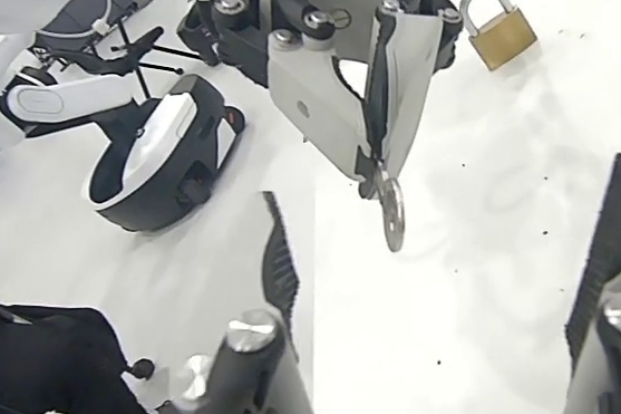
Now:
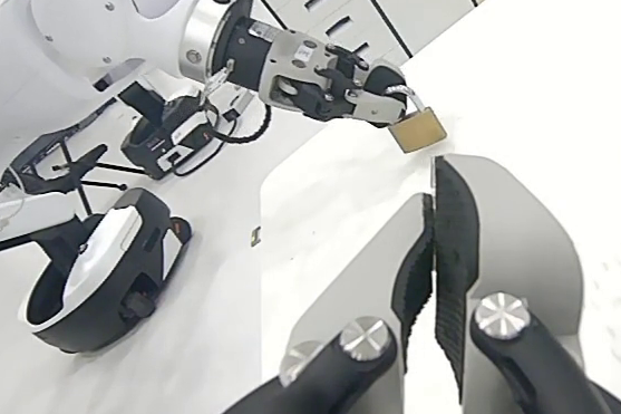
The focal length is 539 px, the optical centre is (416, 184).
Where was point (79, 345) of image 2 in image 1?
[139, 225]
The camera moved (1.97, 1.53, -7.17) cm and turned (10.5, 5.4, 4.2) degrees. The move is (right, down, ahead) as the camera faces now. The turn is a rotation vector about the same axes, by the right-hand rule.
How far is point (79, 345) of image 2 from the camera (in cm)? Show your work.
Match in image 1: (139, 225)
Lens distortion: too large to triangulate
Depth ~ 232.8 cm
